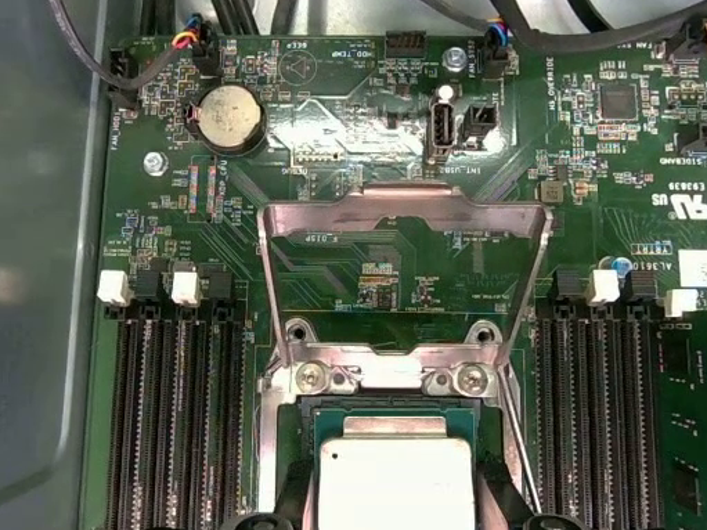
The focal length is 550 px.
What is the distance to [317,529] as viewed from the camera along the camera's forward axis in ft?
0.49

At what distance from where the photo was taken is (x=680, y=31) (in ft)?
0.55

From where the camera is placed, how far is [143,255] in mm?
168

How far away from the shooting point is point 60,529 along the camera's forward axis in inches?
6.08

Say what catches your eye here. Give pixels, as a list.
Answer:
- cpu cover [328,204]

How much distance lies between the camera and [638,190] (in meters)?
0.17

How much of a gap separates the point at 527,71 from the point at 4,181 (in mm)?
152

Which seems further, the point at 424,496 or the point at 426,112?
the point at 426,112

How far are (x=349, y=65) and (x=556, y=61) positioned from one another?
6.7 cm

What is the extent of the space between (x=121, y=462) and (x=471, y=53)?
16.5cm

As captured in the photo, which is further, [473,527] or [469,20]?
[469,20]

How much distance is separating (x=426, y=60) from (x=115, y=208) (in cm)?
10.9

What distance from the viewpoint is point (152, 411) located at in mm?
160

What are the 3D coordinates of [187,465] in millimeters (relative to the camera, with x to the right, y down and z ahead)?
(-48, 58, 160)

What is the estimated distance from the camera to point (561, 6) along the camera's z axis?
189 mm

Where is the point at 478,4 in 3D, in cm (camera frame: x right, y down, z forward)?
(4.4, -9.2, 19.1)

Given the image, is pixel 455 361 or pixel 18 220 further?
pixel 455 361

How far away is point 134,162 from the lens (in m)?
0.17
